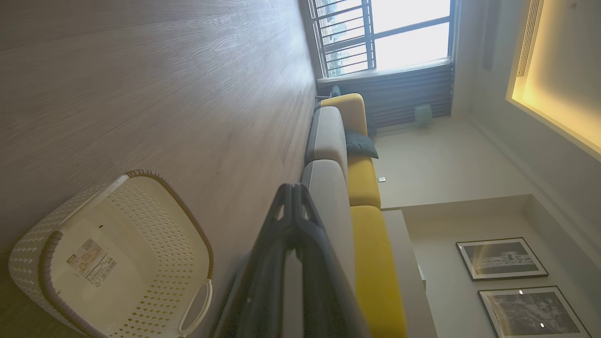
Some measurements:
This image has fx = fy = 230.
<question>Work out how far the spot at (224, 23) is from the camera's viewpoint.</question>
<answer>103.9 cm</answer>
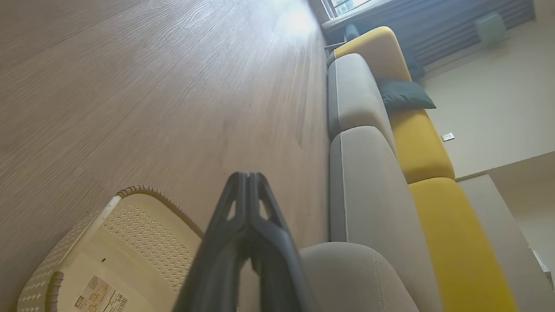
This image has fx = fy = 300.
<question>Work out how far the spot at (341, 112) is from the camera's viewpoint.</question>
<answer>206.3 cm</answer>
